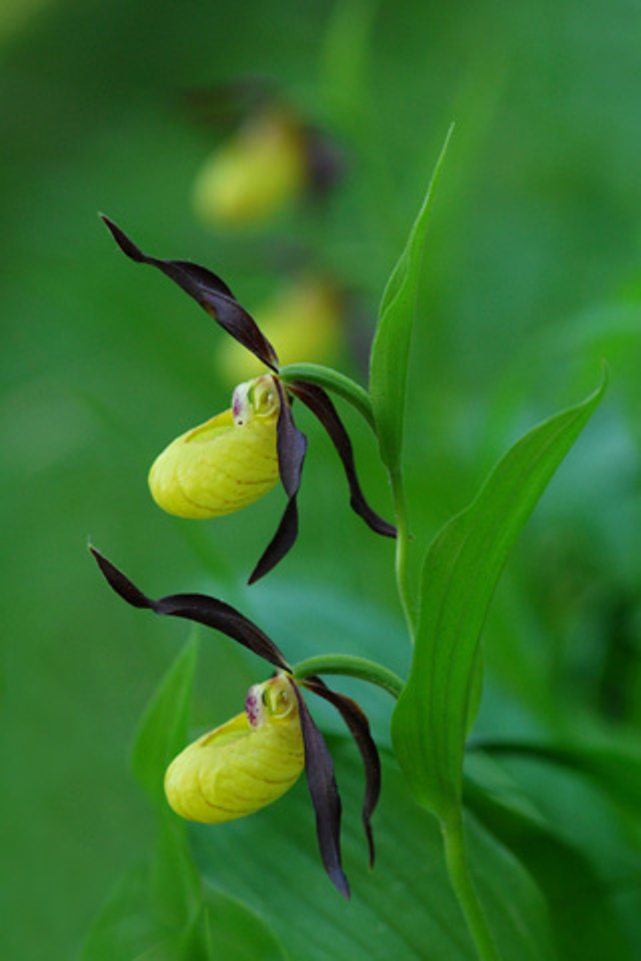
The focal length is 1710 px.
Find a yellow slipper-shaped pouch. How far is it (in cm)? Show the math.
Pixel: (241, 759)
Opposite edges: (181, 815), (297, 705)
Size in the image = √((297 - 181)² + (815 - 705)²) = 160 px
Actual size ≈ 3.4 cm
Depth = focal length × actual size / size in the image = 1710 × 3.4 / 160 = 36.3 cm
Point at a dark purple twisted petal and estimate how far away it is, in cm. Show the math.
Pixel: (323, 795)
Opposite edges: (295, 685), (343, 895)
Size in the image = √((343 - 295)² + (895 - 685)²) = 215 px
Actual size ≈ 4.6 cm
Depth = focal length × actual size / size in the image = 1710 × 4.6 / 215 = 36.6 cm
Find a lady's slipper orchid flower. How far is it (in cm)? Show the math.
Pixel: (287, 425)
Opposite edges: (103, 217), (379, 533)
Size in the image = √((379 - 103)² + (533 - 217)²) = 420 px
Actual size ≈ 8.9 cm
Depth = focal length × actual size / size in the image = 1710 × 8.9 / 420 = 36.2 cm
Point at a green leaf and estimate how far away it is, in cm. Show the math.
Pixel: (465, 607)
Opposite edges: (409, 783), (605, 379)
Size in the image = √((605 - 409)² + (783 - 379)²) = 449 px
Actual size ≈ 9.3 cm
Depth = focal length × actual size / size in the image = 1710 × 9.3 / 449 = 35.4 cm
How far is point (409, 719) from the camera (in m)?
0.36
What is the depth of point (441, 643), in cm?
35.4
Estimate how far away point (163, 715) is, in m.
0.43
